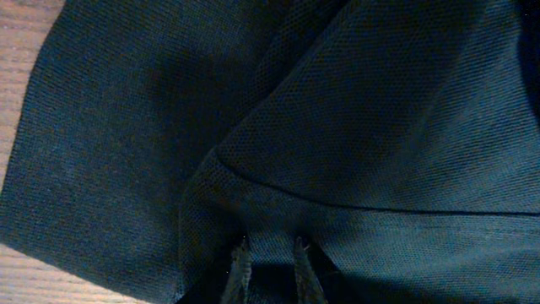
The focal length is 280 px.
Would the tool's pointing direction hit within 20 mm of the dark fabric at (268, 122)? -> No.
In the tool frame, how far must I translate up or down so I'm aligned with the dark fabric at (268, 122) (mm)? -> Up: 42 mm.
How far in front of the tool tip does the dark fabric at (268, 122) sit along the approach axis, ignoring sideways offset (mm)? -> 12 mm.
